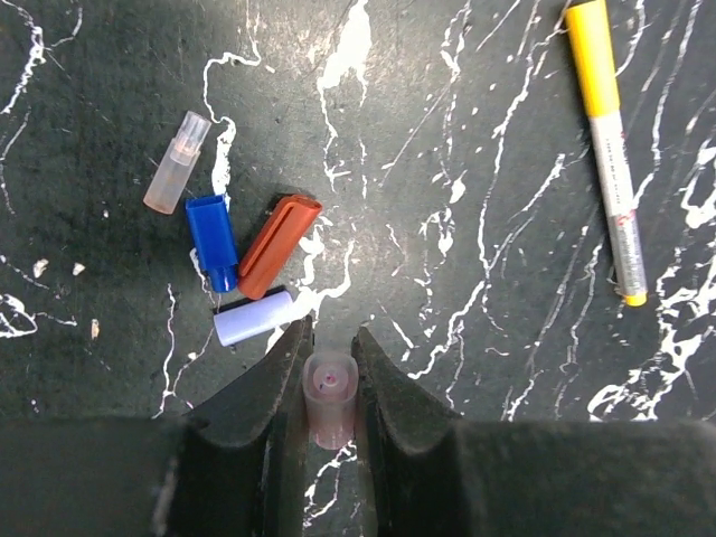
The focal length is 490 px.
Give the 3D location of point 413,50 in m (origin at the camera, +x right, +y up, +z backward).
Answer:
(0.019, 0.075, -0.167)

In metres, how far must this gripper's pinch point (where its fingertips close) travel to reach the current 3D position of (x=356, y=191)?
0.059

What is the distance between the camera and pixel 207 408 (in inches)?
3.31

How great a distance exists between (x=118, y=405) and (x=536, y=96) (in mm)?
203

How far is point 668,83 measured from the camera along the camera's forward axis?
0.665 ft

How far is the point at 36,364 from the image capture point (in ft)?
0.561

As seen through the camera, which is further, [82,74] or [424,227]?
[424,227]

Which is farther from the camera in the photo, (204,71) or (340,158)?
(340,158)

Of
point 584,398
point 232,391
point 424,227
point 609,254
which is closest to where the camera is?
point 232,391

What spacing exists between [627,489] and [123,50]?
162 mm

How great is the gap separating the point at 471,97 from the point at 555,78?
3.5cm

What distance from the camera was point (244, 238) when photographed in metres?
0.176

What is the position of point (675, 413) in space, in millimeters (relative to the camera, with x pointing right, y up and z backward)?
(192, -88, -298)

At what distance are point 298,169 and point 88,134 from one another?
6.8 centimetres

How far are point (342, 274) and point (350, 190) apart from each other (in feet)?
0.112

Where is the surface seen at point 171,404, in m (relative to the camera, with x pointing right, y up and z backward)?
(-0.076, -0.056, -0.194)

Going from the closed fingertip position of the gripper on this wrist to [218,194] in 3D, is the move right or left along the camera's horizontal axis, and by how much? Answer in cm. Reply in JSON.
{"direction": "left", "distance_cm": 4.0}

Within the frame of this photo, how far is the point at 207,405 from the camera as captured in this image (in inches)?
3.37

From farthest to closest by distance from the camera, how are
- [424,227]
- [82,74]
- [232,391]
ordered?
1. [424,227]
2. [82,74]
3. [232,391]

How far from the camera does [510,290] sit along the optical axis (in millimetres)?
222

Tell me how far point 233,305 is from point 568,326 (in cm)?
16.3

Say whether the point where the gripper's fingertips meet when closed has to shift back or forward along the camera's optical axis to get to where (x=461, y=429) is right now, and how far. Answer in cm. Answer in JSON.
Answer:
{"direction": "back", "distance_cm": 11.5}

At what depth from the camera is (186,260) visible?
0.172 m

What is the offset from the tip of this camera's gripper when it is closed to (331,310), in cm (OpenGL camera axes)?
(-0.3, 0.3, -5.0)

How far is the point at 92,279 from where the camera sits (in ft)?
0.542

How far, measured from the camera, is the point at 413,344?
0.218m
